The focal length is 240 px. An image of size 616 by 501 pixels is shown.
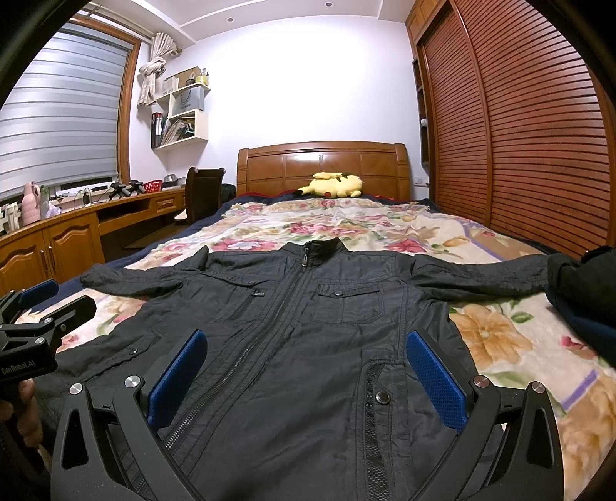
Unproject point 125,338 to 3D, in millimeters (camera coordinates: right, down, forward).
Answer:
(-294, 125, 286)

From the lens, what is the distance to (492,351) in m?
0.24

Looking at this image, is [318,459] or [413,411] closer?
[318,459]

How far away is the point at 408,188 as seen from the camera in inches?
67.78

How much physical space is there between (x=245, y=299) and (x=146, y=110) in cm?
212.3

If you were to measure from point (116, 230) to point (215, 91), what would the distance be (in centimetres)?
147.4

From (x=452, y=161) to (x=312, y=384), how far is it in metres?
1.41

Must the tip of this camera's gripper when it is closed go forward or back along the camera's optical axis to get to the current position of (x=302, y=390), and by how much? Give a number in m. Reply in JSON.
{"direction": "forward", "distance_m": 0.082}

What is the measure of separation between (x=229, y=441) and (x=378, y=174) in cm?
186.6

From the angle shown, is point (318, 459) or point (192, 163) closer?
point (318, 459)

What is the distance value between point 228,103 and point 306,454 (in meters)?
2.28

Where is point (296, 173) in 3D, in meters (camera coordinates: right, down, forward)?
(-0.104, -0.675, 1.788)

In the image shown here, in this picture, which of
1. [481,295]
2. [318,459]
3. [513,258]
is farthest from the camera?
[513,258]

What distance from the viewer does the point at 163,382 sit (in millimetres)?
66

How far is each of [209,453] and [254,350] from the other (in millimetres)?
145

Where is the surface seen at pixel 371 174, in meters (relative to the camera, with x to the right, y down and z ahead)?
(0.476, -0.661, 1.726)

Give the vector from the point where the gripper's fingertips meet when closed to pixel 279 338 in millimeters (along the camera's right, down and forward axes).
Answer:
(-40, 64, 169)

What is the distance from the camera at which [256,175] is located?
6.019ft

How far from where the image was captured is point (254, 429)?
16.3 cm

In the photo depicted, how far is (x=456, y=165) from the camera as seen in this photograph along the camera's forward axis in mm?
1082

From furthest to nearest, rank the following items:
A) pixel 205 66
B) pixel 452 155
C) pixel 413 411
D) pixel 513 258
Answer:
1. pixel 205 66
2. pixel 452 155
3. pixel 513 258
4. pixel 413 411

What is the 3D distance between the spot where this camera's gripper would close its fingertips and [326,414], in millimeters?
114

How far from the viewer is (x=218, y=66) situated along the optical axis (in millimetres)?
1549

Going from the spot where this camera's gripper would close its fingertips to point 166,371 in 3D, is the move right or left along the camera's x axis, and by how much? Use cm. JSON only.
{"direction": "left", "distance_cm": 5.5}

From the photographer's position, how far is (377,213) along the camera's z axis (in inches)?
49.49

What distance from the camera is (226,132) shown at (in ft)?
5.86

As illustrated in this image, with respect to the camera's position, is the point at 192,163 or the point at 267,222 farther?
the point at 192,163
